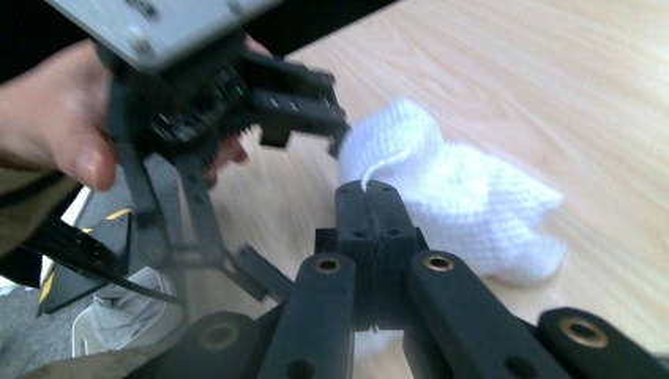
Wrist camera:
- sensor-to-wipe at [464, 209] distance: 13.7cm
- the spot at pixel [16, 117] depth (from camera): 16.4cm
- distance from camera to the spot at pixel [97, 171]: 14.7cm
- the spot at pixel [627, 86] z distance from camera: 23.3cm
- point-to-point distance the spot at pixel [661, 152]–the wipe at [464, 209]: 15.1cm
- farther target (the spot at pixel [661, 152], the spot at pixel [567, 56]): The spot at pixel [567, 56]
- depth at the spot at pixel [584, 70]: 25.3cm
